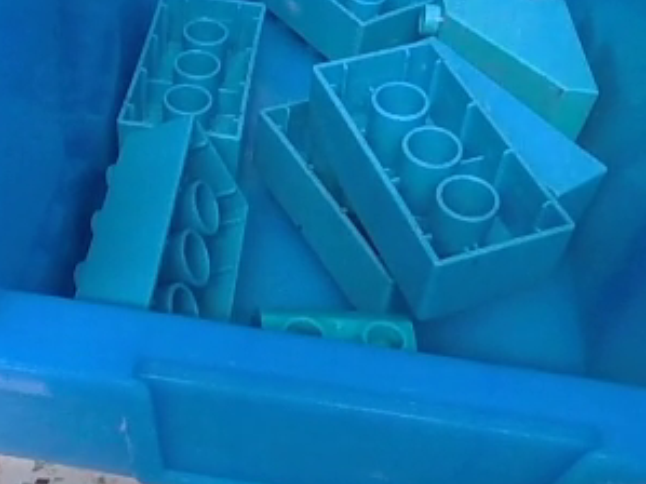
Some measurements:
<question>If a pointer moved straight across the picture from left to right, would it pass the small light-blue plastic brick at column 459, row 219 before the light blue lego at column 348, row 3?
[A] yes [B] no</question>
<answer>B</answer>
<question>A helper must lay a rope straight from the camera to one object. Which requires the longest rope, the small light-blue plastic brick at column 459, row 219 or the light blue lego at column 348, row 3?
[A] the light blue lego [B] the small light-blue plastic brick</question>
<answer>A</answer>
<question>As a shutter curtain closes across the frame starting from the left, which is hidden last, the light blue lego at column 348, row 3 or the small light-blue plastic brick at column 459, row 219?
[A] the light blue lego [B] the small light-blue plastic brick</question>
<answer>B</answer>
<question>Which direction should the small light-blue plastic brick at column 459, row 219 be pushed, toward the camera or away from the camera, so it ends up the same distance from the lens as the light blue lego at column 348, row 3?
[A] away from the camera [B] toward the camera</question>
<answer>A</answer>
<question>With image rows numbered from the top starting at zero, is the row number of the small light-blue plastic brick at column 459, row 219 smaller than that of the light blue lego at column 348, row 3?
[A] yes [B] no</question>
<answer>B</answer>
